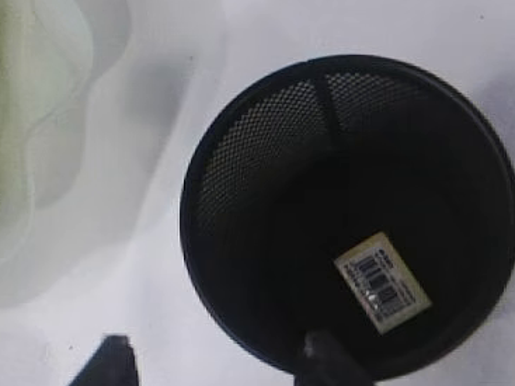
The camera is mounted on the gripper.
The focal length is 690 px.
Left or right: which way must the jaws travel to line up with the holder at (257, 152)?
Pretty sure it's right.
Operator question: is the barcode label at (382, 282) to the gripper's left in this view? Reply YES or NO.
NO
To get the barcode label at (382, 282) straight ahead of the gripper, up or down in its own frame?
You'd move down.
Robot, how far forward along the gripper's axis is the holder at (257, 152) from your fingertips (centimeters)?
Around 10.1 cm forward.
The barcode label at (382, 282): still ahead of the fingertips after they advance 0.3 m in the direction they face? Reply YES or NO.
NO
